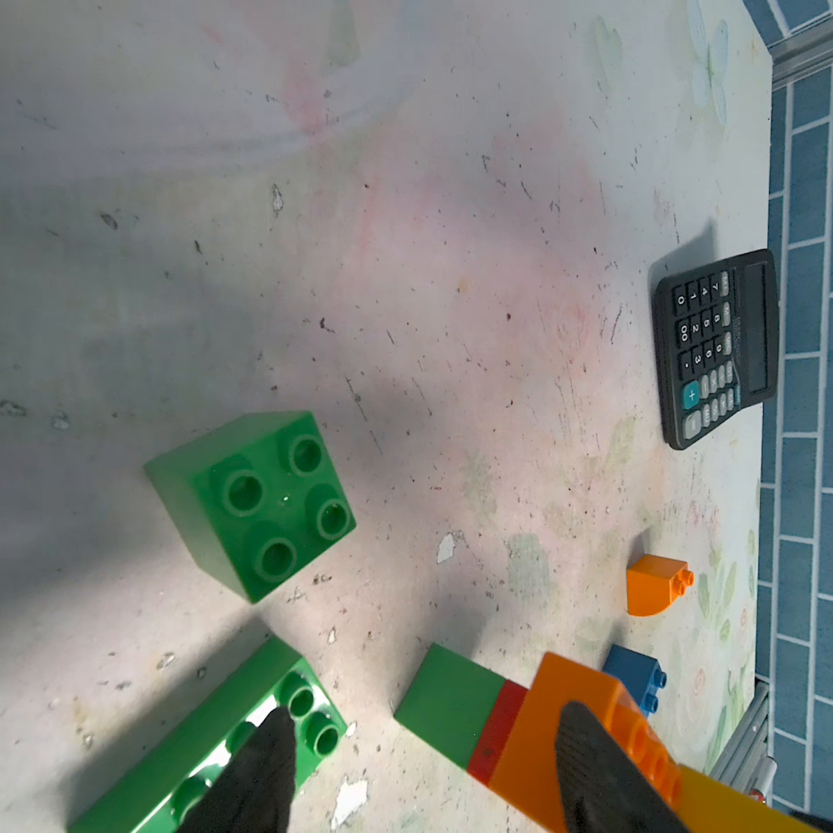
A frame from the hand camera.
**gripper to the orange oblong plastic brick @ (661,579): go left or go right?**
right

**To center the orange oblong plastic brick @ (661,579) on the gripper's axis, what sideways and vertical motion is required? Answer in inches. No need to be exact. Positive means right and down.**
6, 5

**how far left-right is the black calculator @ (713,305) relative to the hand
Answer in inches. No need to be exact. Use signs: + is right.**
9

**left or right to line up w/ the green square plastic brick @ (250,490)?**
left

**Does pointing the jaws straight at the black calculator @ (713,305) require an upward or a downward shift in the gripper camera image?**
up

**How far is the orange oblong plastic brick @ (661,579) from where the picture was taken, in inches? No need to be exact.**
12

